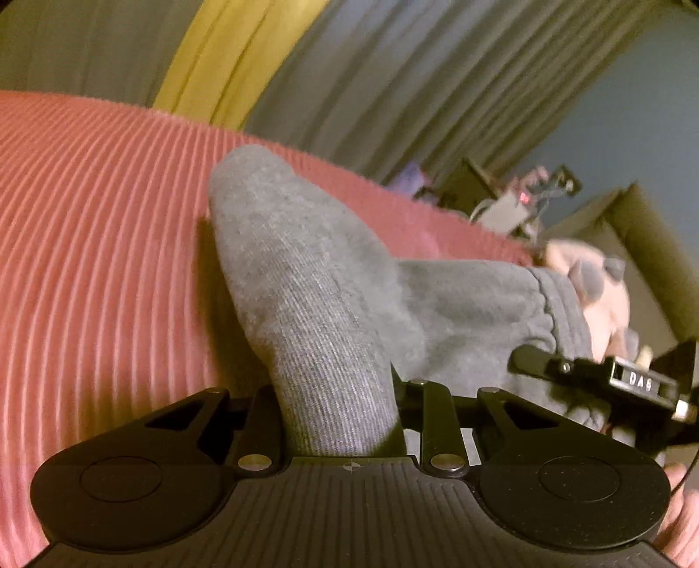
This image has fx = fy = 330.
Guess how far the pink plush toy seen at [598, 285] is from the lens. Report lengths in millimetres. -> 570
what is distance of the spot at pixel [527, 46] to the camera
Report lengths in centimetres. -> 106.3
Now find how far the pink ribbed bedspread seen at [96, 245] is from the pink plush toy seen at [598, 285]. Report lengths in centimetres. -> 81.6
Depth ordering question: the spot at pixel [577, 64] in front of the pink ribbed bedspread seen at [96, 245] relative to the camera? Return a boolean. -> False
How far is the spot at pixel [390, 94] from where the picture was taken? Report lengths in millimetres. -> 1147
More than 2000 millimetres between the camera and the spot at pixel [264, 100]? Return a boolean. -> False
